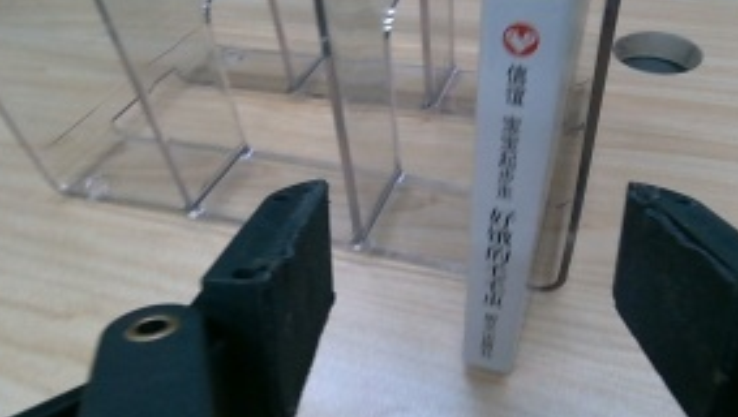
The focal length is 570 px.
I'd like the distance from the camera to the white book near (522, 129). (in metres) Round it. About 0.12 metres
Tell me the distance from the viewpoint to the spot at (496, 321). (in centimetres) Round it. About 16 centimetres
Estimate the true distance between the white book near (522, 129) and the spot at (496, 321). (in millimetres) About 69 millimetres
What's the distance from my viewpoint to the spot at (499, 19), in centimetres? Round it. About 10 centimetres
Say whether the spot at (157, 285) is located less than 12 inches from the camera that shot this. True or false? True
